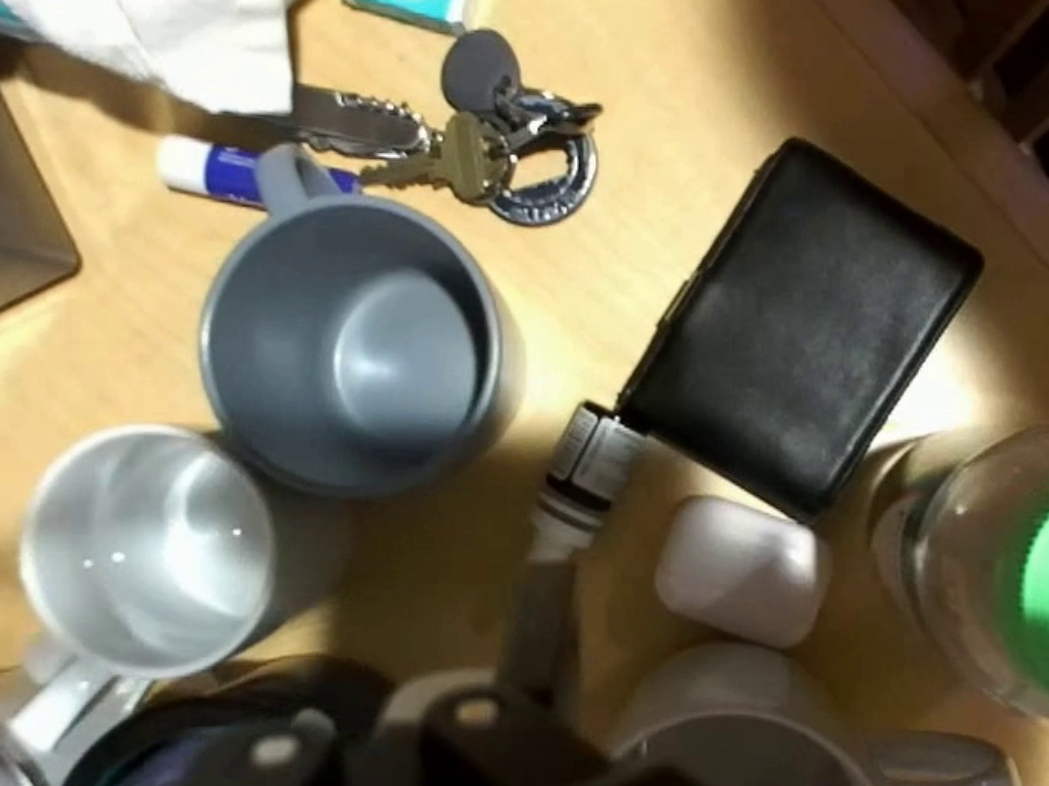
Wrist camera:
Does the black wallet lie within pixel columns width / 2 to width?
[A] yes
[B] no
A

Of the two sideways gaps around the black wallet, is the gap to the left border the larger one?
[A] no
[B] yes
B

